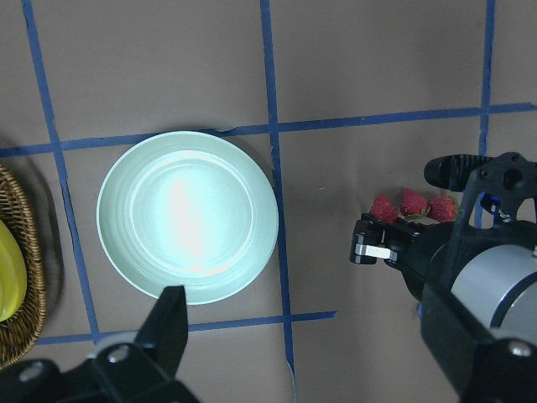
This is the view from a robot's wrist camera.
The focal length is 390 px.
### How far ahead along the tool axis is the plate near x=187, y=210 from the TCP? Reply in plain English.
Still 283 mm.

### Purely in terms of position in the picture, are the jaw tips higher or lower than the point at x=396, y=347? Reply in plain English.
The jaw tips are higher in the picture.

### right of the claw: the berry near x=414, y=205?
yes

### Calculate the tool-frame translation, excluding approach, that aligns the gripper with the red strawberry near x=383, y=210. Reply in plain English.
Shift 102 mm to the right and 30 mm down.

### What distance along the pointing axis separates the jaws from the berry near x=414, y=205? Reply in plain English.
Approximately 282 mm.

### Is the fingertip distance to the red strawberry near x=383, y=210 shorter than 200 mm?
no

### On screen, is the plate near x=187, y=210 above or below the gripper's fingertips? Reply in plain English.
In the photo, the plate near x=187, y=210 is above the gripper's fingertips.

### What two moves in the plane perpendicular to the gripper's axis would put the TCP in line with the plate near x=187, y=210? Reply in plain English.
In the tool frame, pointing the fingers straight at the plate near x=187, y=210 calls for a shift of 118 mm to the left and 32 mm down.

